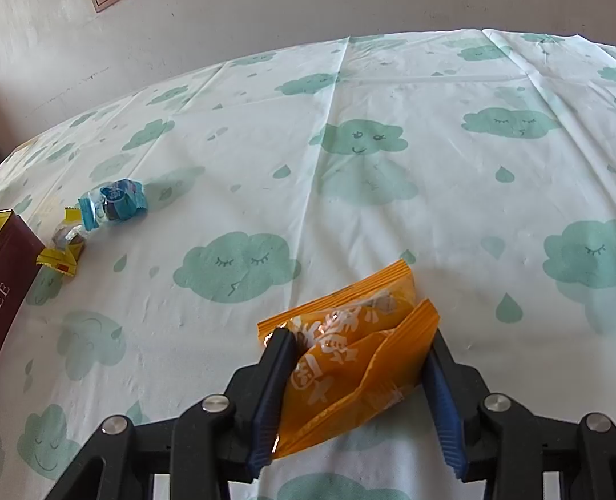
* **measured depth of the point at column 527, row 228 (centimetres):** 14.3
* **more remote of the point at column 290, row 14 and the point at column 473, row 154:** point at column 290, row 14
* **range to the point at column 104, row 342 (centimetres):** 16.6
* **the point at column 450, row 28 distance from lens (centimetres):** 83.2
* **the point at column 462, row 259 observed depth (centimetres):** 14.3
* **the point at column 131, row 31 z-depth (centimetres):** 100.5
